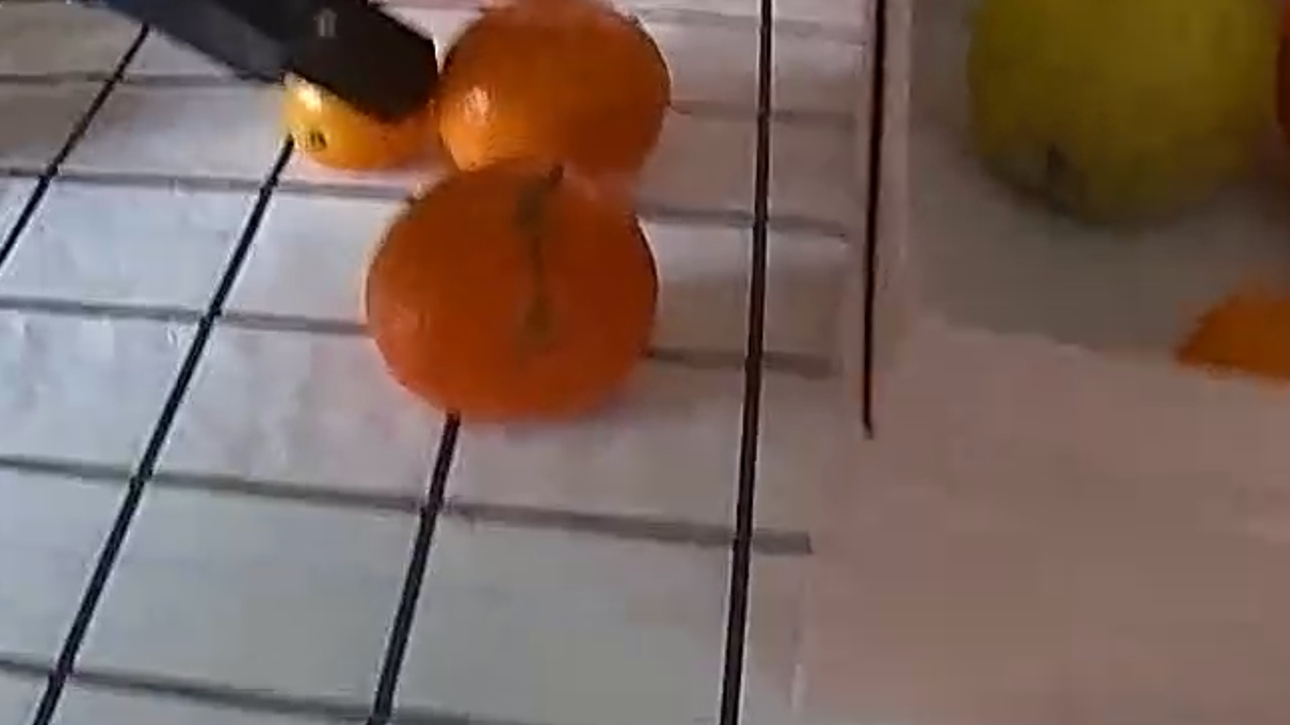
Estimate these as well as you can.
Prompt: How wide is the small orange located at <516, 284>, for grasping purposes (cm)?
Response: Roughly 4.4 centimeters.

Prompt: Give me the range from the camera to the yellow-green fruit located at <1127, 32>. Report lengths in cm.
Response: The yellow-green fruit located at <1127, 32> sits about 23.2 centimeters away.

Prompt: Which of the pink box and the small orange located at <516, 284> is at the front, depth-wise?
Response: I'd say the pink box.

